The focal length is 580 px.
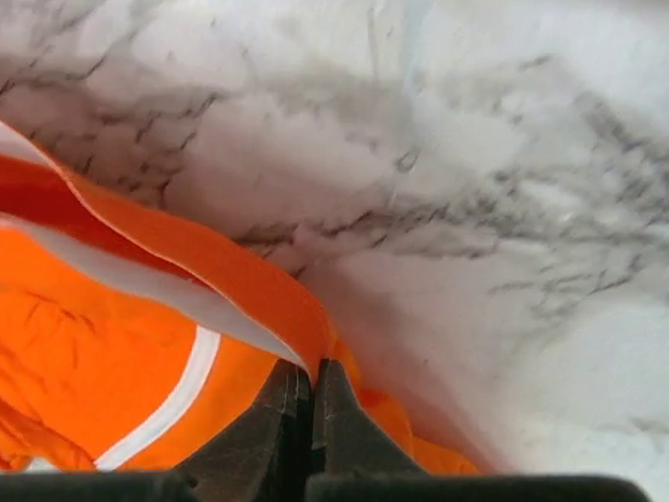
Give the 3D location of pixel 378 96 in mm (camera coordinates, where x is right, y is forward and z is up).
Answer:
(13, 174, 45)

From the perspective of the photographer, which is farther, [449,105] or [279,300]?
[449,105]

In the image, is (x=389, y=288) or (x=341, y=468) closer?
(x=341, y=468)

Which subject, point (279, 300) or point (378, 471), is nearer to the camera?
point (378, 471)

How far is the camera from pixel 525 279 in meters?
0.18

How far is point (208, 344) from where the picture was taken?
0.21m

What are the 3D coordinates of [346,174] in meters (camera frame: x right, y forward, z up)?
(0.004, 0.186, 0.024)

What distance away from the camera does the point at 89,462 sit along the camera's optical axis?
261 mm

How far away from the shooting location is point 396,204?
0.19m

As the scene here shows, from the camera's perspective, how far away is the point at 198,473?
0.243 feet

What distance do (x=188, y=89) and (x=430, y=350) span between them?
12.0 centimetres

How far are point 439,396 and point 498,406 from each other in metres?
0.02

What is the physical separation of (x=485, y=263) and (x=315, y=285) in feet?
0.20

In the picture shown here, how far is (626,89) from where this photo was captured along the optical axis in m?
0.16

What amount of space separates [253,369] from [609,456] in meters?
0.13

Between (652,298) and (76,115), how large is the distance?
0.20 metres

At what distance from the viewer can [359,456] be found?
0.265ft

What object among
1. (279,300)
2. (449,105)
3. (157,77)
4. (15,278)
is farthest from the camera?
(15,278)

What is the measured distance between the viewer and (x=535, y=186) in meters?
0.17

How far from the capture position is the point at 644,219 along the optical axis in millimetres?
168

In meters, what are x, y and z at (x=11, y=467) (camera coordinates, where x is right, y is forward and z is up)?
(-0.155, 0.269, -0.104)

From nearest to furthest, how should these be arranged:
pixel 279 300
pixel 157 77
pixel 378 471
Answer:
pixel 378 471, pixel 279 300, pixel 157 77
